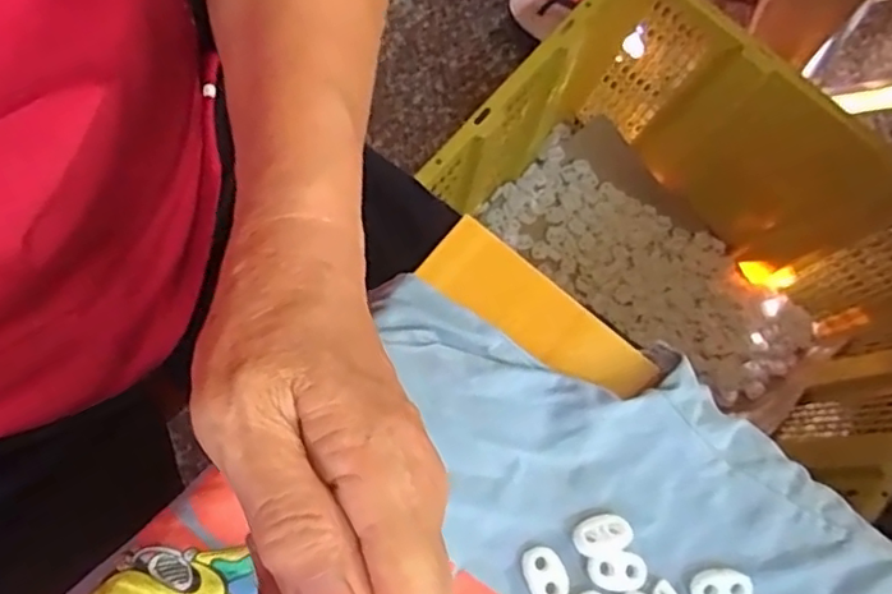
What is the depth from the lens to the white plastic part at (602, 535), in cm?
28.6
